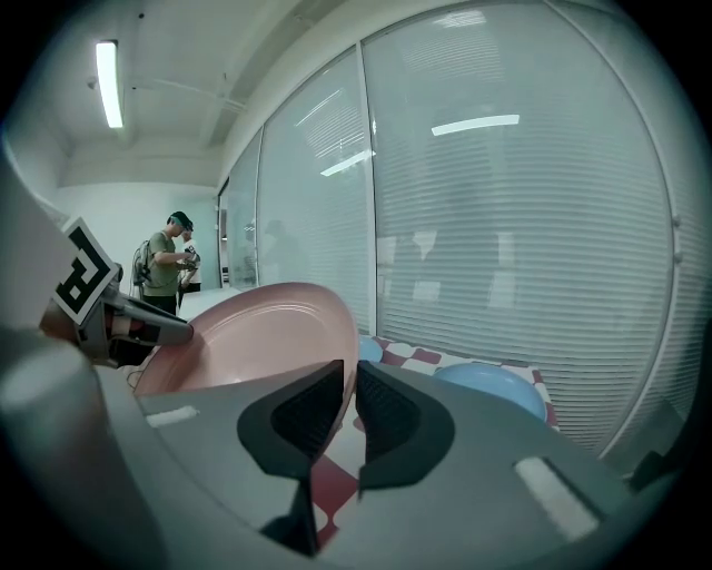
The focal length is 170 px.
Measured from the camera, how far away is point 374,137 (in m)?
0.511

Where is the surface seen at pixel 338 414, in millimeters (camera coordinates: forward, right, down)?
(91, -11, 84)

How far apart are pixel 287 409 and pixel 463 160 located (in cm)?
60.5

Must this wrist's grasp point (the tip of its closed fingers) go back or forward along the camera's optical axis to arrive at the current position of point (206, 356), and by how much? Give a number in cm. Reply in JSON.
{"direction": "forward", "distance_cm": 4.5}

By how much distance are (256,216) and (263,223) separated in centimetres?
14.2

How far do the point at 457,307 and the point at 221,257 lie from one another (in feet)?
10.371

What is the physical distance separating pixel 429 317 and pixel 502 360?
0.258 m

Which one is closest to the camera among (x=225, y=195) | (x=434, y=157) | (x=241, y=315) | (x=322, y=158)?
(x=241, y=315)

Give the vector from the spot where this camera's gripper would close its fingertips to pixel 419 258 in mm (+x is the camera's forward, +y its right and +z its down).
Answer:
(394, 206, -127)

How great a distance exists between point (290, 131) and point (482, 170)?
1057 millimetres

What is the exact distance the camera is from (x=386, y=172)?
1.686 ft

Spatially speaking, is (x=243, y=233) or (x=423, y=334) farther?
(x=243, y=233)

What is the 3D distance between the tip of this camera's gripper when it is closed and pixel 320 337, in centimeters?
5.6

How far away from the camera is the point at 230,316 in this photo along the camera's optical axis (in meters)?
0.190

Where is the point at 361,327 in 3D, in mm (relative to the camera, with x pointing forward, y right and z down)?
(671, 21, 184)

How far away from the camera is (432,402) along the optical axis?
57 millimetres

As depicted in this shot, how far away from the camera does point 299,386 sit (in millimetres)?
70

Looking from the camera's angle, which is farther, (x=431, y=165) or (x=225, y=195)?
(x=225, y=195)

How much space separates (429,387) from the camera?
0.068 m

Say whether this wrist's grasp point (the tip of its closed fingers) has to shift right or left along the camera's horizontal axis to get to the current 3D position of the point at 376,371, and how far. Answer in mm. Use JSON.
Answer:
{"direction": "right", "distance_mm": 19}

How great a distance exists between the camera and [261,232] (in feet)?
3.552

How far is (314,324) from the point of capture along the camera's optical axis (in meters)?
0.168

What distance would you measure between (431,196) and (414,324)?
1.350 feet

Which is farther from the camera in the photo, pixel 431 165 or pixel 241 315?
pixel 431 165

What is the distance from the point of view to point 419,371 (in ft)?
1.277

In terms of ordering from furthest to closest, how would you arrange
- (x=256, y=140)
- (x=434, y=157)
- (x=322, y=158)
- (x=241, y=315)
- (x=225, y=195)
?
1. (x=225, y=195)
2. (x=256, y=140)
3. (x=322, y=158)
4. (x=434, y=157)
5. (x=241, y=315)

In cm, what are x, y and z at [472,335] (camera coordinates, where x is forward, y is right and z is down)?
(42.8, 34.4, 15.7)
